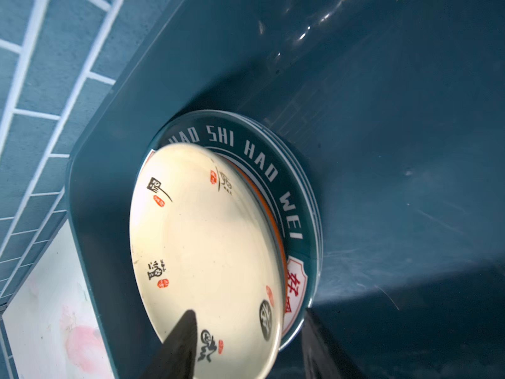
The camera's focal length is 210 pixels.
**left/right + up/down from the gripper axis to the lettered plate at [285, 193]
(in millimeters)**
26 millimeters to the right and 29 millimeters up

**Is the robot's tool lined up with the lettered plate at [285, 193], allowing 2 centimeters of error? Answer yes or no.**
no

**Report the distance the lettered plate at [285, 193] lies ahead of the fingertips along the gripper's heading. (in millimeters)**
approximately 57 millimeters

